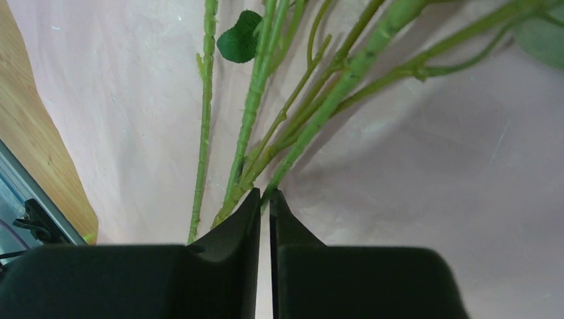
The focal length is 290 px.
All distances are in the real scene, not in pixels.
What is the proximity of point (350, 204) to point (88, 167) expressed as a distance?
0.276m

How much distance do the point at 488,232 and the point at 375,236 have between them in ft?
0.150

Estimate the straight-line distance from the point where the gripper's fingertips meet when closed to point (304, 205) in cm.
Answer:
2.1

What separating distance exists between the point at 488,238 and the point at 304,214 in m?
0.082

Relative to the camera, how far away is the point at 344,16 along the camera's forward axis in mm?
110

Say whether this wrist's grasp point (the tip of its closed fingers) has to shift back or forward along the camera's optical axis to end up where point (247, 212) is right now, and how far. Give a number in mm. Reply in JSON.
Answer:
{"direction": "back", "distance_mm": 42}

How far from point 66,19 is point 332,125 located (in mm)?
226

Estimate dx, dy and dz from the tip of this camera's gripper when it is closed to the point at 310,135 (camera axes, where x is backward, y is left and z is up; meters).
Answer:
(0.017, -0.020, 0.030)

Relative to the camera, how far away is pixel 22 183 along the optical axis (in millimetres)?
431

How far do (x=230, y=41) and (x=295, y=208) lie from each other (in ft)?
0.297

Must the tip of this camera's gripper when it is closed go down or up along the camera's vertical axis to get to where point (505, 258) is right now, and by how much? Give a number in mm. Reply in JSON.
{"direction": "down", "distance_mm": 20}

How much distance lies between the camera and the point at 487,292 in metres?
0.120

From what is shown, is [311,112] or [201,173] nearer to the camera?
[311,112]

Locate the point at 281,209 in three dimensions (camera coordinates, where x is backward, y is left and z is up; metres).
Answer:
(-0.110, -0.001, -0.020)

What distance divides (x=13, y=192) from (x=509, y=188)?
63.3cm

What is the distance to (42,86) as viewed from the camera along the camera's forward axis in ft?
0.919

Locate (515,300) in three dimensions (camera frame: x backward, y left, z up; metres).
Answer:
(-0.116, -0.097, -0.058)

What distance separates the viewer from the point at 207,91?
16.4 centimetres

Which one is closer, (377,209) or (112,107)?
(377,209)

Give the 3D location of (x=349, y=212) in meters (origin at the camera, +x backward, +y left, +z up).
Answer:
(-0.142, -0.035, -0.027)

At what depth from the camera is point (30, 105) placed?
312 mm

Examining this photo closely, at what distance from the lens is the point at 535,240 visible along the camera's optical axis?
105mm

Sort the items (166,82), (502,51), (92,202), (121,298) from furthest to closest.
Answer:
1. (92,202)
2. (166,82)
3. (502,51)
4. (121,298)

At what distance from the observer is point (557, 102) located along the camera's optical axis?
0.292 ft

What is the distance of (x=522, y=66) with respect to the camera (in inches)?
3.53

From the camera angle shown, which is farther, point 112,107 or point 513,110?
point 112,107

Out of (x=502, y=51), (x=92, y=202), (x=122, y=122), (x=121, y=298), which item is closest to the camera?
(x=121, y=298)
